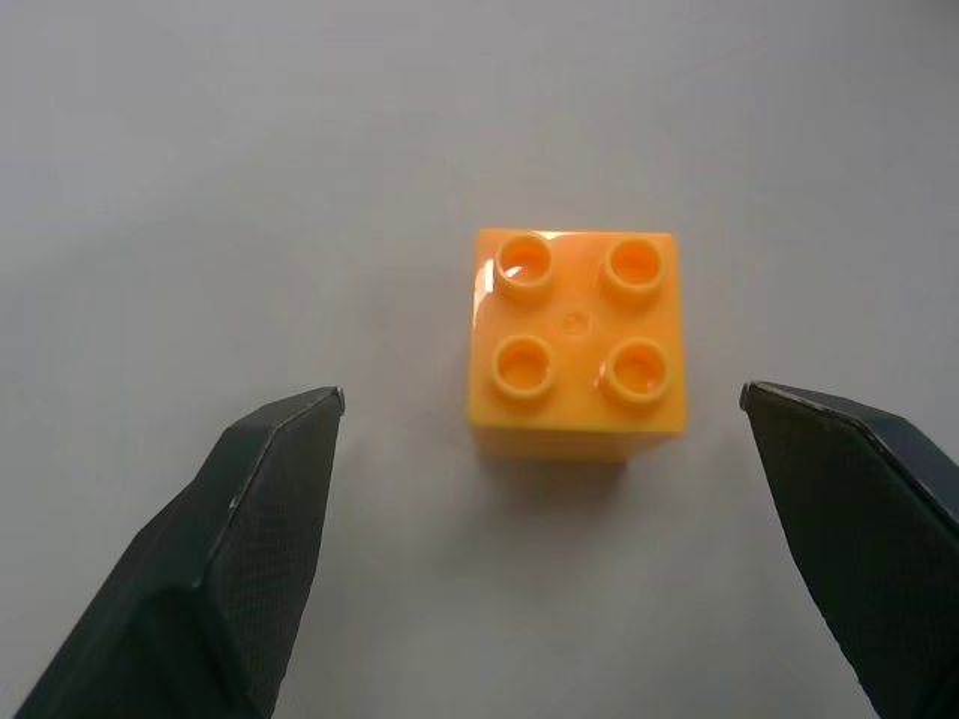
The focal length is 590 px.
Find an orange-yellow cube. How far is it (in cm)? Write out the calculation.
Location: (577, 345)
Edges: (470, 345), (682, 348)
Size in the image = sqrt((682 - 470)**2 + (348 - 345)**2) = 212 px
Real size ~ 3.3 cm
Distance = focal length * real size / size in the image = 590 * 3.3 / 212 = 9.2 cm
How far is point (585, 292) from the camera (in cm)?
9.6
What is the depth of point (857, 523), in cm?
7.0
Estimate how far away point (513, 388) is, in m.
0.089
